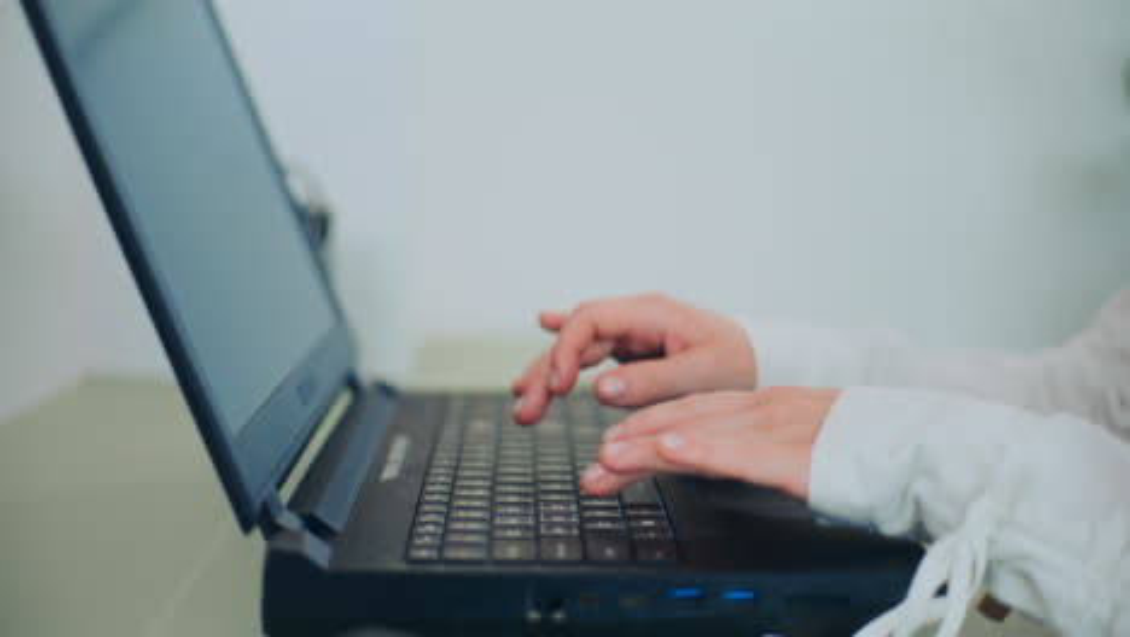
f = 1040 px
Range to the laptop keyboard?
19.5 inches
depth from camera for pixel (708, 363)
23.8 inches
What depth does the camera see pixel (889, 457) at?
17.5 inches
Need depth of pixel (1099, 527) from the camera.
16.4 inches
What distance separates pixel (708, 363) from the laptop keyboard at (532, 493)?
6.3 inches
